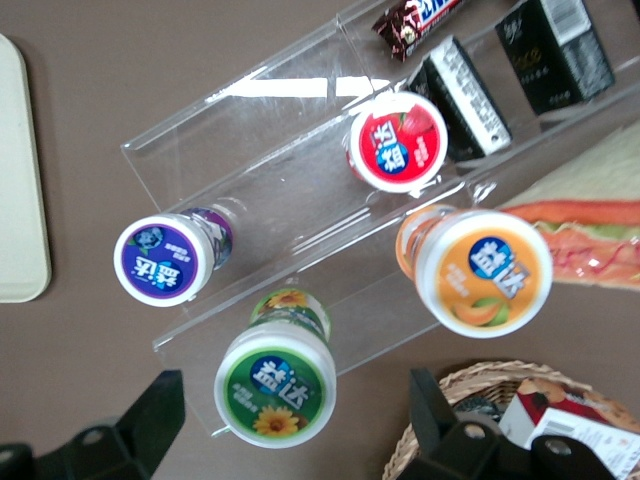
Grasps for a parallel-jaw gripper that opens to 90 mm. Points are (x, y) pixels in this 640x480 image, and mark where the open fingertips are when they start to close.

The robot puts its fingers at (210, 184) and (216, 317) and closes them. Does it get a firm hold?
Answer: No

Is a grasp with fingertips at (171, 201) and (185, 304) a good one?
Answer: Yes

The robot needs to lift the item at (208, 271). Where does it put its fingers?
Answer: [[163, 190], [182, 315]]

